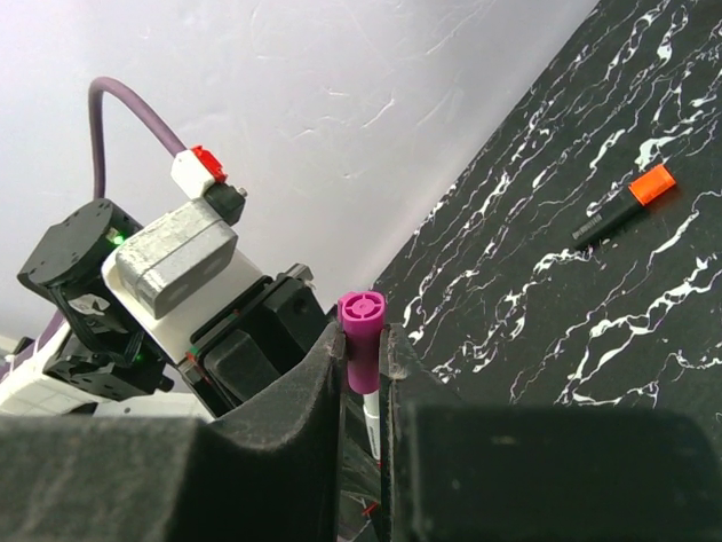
Prompt: What's the depth to pixel (228,316)?
Response: I'd estimate 9.3 inches.

Prompt: Calculate the distance from pixel (343,323) to pixel (684,363).
Response: Estimated: 13.3 inches.

Prompt: Compare the depth of pixel (142,429) and pixel (684,363); which is closer to the camera?
Response: Pixel (142,429) is nearer the lens.

